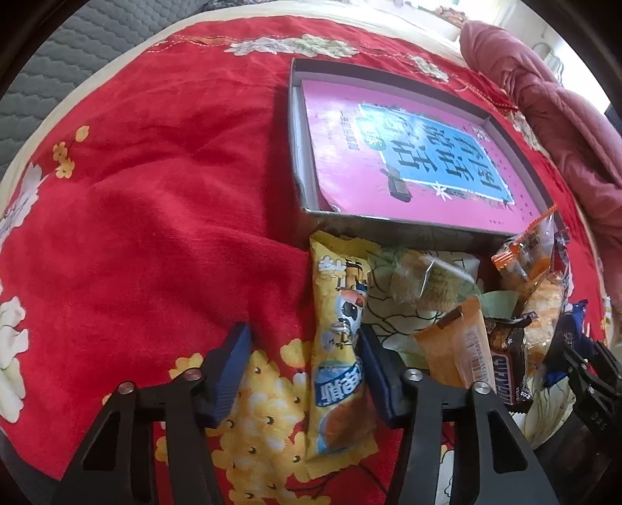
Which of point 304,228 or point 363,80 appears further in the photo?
point 363,80

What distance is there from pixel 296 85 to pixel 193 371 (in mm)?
269

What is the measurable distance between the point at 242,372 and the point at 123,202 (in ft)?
0.400

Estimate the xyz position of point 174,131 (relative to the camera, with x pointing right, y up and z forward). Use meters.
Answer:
(-0.111, 0.114, 0.157)

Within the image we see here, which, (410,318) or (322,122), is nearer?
(410,318)

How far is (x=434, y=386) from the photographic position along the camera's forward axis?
0.067 m

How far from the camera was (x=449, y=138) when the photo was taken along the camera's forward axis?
206 millimetres

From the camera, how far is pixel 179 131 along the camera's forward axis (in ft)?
0.517

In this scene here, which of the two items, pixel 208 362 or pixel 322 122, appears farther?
pixel 322 122

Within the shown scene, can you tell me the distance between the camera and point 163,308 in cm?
9.9

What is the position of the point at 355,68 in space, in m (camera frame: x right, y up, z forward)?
(0.057, 0.229, 0.202)

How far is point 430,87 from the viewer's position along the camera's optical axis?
0.214 metres

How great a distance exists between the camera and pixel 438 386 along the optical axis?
67 mm

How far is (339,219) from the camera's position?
0.343 ft

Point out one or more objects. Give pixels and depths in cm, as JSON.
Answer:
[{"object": "yellow pack", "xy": [338, 338], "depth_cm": 9.6}]

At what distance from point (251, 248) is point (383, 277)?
7.0 cm

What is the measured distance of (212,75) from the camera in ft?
0.615

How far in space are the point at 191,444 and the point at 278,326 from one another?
0.213 feet
